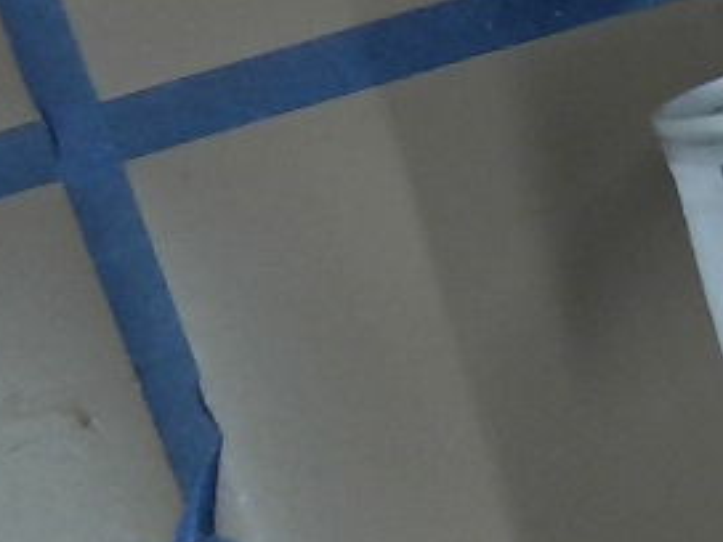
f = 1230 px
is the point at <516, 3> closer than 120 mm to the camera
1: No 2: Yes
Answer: 1
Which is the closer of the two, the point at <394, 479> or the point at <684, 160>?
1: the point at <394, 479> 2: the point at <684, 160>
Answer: 2
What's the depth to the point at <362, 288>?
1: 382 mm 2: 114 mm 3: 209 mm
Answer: 3
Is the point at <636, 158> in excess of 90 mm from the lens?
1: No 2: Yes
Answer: 2
